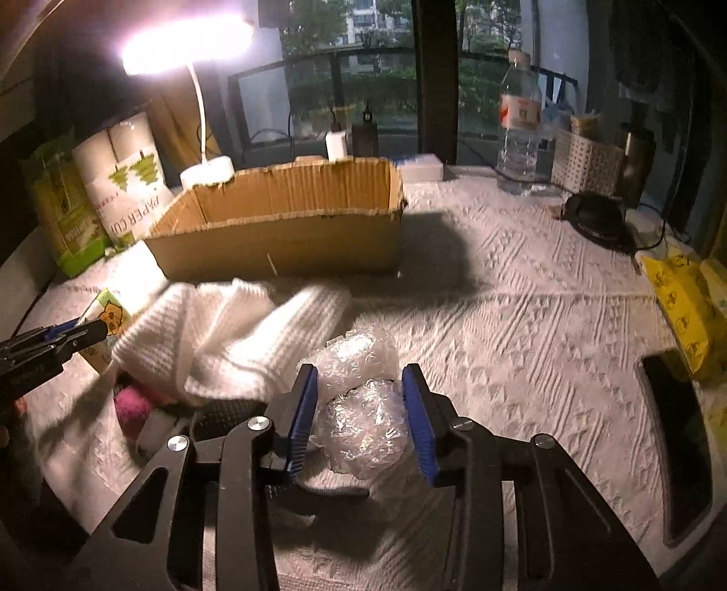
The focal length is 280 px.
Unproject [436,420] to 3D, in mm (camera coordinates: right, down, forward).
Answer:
(23, 37, 76)

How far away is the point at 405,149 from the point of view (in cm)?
52.8

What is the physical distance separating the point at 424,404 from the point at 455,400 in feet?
0.28

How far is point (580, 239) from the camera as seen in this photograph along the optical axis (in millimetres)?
264

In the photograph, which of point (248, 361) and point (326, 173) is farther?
point (326, 173)

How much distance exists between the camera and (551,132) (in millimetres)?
331

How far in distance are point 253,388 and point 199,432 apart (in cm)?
4.1

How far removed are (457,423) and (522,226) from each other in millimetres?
301

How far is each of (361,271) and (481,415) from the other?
0.506 feet

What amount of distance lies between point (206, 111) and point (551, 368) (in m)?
0.67

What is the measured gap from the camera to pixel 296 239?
216 millimetres

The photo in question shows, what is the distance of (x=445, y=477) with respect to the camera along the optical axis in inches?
2.34

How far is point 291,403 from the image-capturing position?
8.6cm

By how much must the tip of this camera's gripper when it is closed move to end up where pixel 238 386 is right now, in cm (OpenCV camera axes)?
(-6.5, 1.1, 0.5)

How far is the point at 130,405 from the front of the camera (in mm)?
128

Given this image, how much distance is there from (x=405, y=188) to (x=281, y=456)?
0.38 metres

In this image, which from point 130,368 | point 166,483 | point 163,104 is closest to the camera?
point 166,483

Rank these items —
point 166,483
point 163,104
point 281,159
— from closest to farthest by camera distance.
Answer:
point 166,483 → point 163,104 → point 281,159

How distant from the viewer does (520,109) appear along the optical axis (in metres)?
0.27

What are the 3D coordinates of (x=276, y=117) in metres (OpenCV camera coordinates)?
(-0.177, -0.385, 0.492)

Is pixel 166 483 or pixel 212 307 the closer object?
pixel 166 483

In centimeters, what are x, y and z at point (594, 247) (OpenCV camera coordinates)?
(28.9, -6.1, 25.0)

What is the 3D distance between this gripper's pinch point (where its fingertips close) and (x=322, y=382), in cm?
2.1

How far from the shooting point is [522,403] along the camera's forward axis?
0.15m

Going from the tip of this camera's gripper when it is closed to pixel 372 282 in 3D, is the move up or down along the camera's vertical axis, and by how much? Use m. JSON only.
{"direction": "up", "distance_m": 0.050}

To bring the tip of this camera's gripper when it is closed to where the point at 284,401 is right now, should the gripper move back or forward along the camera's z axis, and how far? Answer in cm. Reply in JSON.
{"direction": "back", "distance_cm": 4.1}

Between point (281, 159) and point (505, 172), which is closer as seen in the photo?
point (505, 172)
